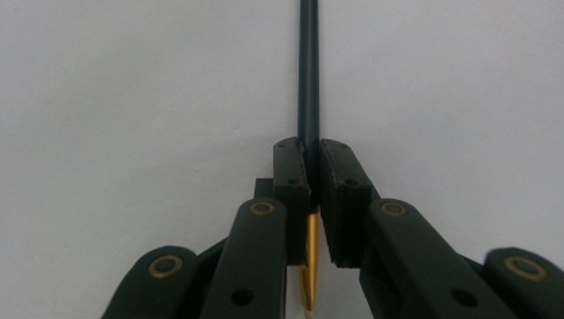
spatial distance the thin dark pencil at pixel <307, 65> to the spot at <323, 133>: 1.0 inches.
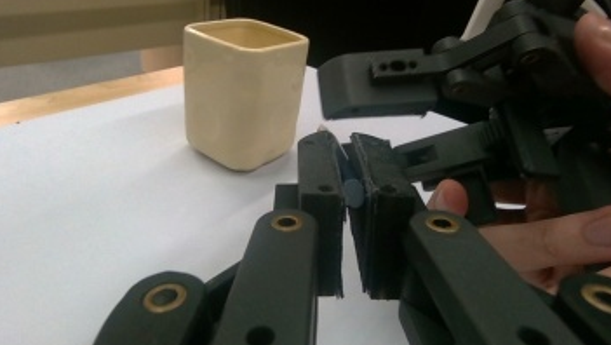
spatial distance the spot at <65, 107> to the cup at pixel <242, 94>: 10.4 inches.
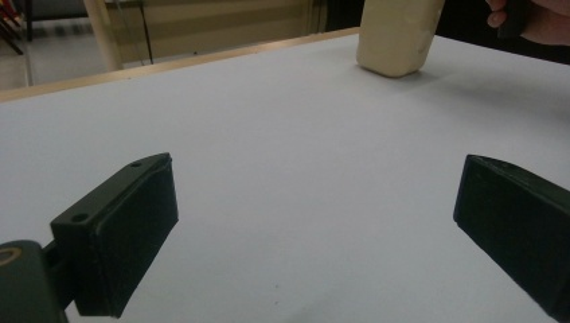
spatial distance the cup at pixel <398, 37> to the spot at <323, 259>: 12.7 inches.
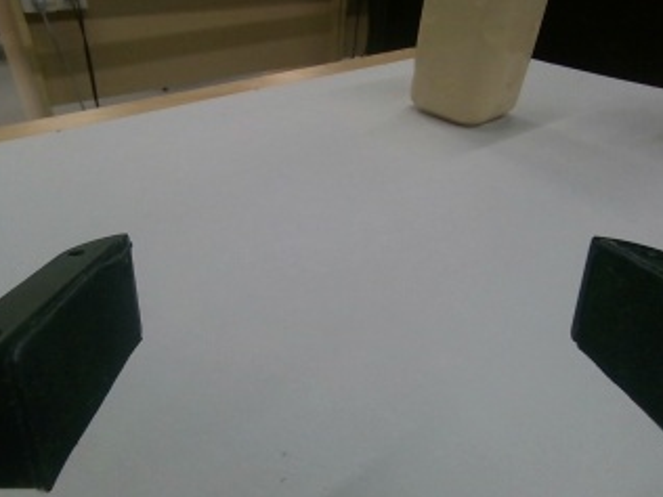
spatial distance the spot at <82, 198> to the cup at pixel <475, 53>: 12.8 inches.
